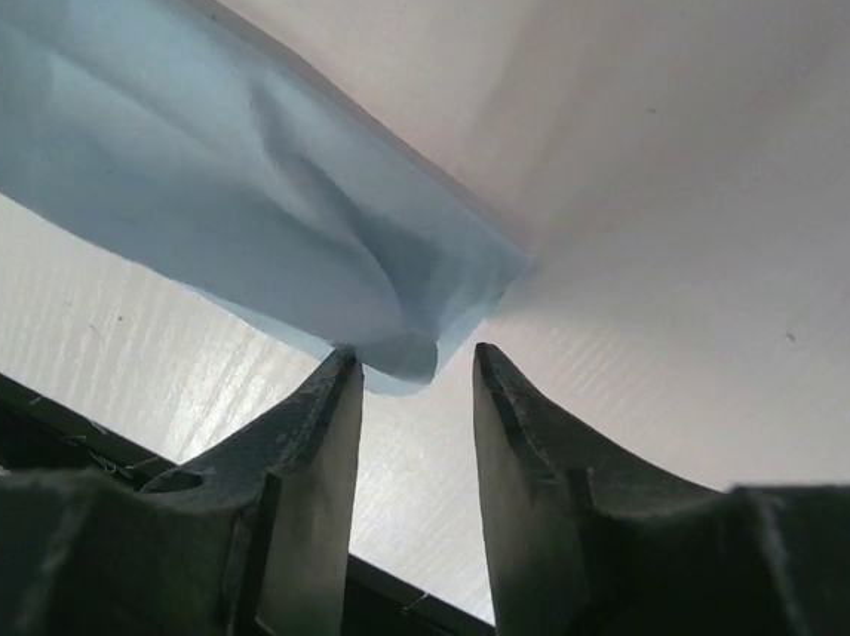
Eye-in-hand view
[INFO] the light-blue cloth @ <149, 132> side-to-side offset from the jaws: Left 6.3 cm
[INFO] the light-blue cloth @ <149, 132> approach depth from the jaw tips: 4.2 cm
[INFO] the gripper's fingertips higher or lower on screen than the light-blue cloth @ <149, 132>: Lower
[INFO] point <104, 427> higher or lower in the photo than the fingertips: Lower
